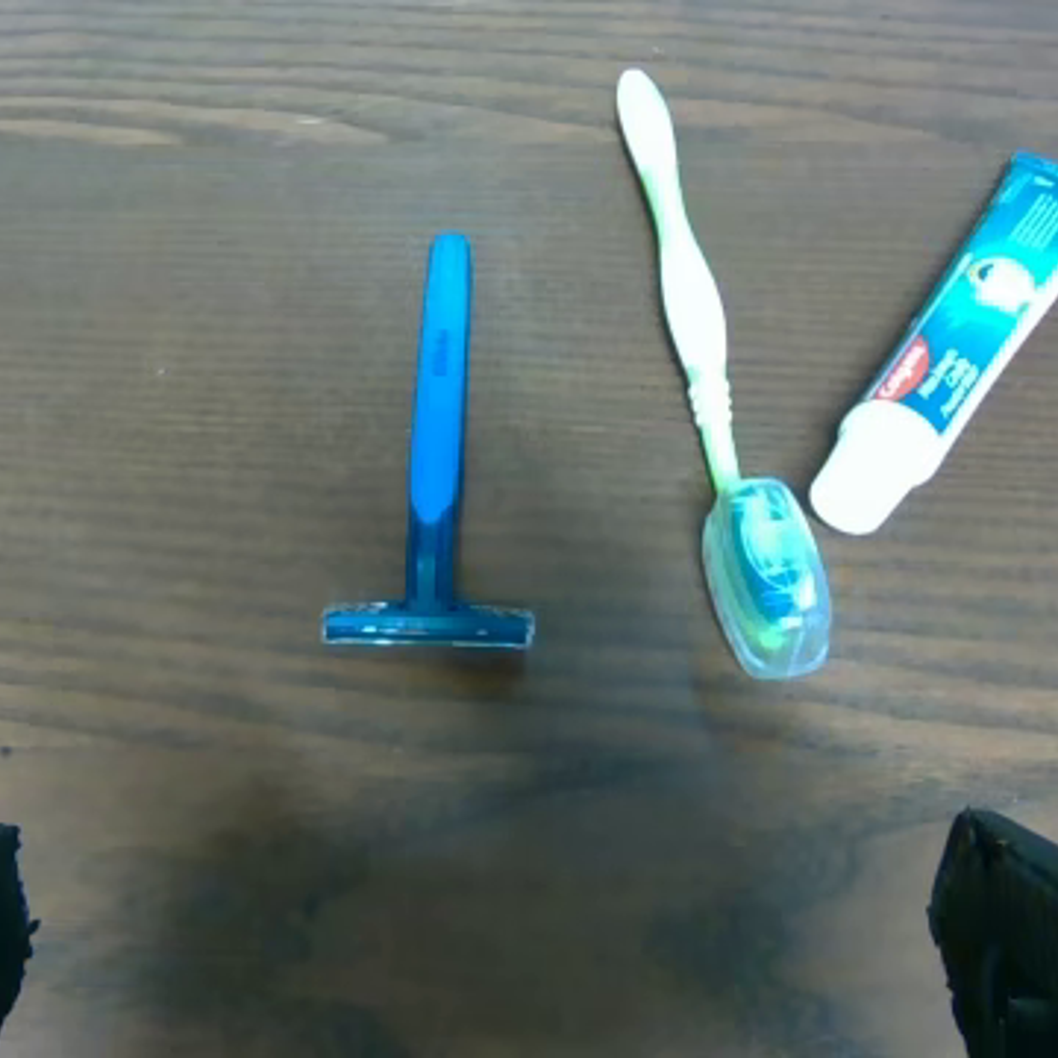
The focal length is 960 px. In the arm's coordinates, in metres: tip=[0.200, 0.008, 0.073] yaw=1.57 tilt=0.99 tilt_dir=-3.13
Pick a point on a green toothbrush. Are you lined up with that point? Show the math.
Green toothbrush: at (762, 562)
Going straight down, the gripper lands at: (455, 968)
Error right in the image ≈ 0.059 m
Error up in the image ≈ 0.070 m
Image right, in the arm's axes = (cos(yaw), sin(yaw)) = (cos(1.57), sin(1.57)) = (0.001, 1.000)
Image up, in the arm's axes = (-sin(yaw), cos(yaw)) = (-1.000, 0.001)
Move = error right × image right + error up × image up = 0.059 × (0.001, 1.000) + 0.070 × (-1.000, 0.001) = (-0.070, 0.059) m
New position = tip + move = (0.200, 0.008) + (-0.070, 0.059) = (0.130, 0.067) m
Distance to move = √((-0.070)² + 0.059²) = 0.092 m
Lined up (within 0.02 m)? 0.092 ≥ 0.02, so no
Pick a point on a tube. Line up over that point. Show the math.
Tube: at (1056, 210)
Going straight down, the gripper lands at: (455, 968)
Error right in the image ≈ 0.151 m
Error up in the image ≈ 0.174 m
Image right, in the arm's axes = (cos(yaw), sin(yaw)) = (cos(1.57), sin(1.57)) = (0.001, 1.000)
Image up, in the arm's axes = (-sin(yaw), cos(yaw)) = (-1.000, 0.001)
Move = error right × image right + error up × image up = 0.151 × (0.001, 1.000) + 0.174 × (-1.000, 0.001) = (-0.174, 0.151) m
New position = tip + move = (0.200, 0.008) + (-0.174, 0.151) = (0.026, 0.159) m
Distance to move = √((-0.174)² + 0.151²) = 0.230 m
Lined up to begin with (within 0.02 m)? 0.230 ≥ 0.02, so no
